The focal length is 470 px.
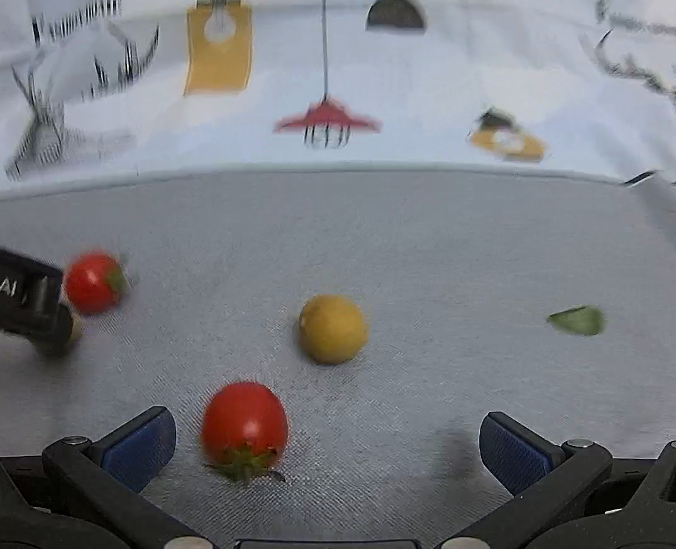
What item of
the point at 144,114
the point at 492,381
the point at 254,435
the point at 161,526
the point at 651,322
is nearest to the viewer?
the point at 161,526

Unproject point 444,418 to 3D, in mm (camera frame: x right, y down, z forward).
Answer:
(40, 54, 168)

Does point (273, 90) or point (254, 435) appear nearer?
point (254, 435)

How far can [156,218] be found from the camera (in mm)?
267

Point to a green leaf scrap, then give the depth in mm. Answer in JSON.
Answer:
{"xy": [576, 321], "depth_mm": 204}

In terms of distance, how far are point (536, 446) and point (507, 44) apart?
1.382 feet

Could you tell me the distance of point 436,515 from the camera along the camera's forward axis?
13.9 centimetres

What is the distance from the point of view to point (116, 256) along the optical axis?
243mm

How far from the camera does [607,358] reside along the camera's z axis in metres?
0.188

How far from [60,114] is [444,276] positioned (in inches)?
14.60

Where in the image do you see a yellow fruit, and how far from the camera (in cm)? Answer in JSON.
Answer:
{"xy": [333, 328], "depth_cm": 18.1}

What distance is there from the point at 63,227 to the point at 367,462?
0.236 m

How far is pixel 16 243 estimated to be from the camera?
0.833ft

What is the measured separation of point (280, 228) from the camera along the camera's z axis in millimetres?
257

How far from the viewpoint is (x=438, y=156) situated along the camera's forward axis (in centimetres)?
31.7

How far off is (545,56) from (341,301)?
377mm

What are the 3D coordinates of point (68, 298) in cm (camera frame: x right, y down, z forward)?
(-13.6, 1.0, 21.1)

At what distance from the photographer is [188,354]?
193mm

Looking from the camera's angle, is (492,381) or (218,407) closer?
(218,407)
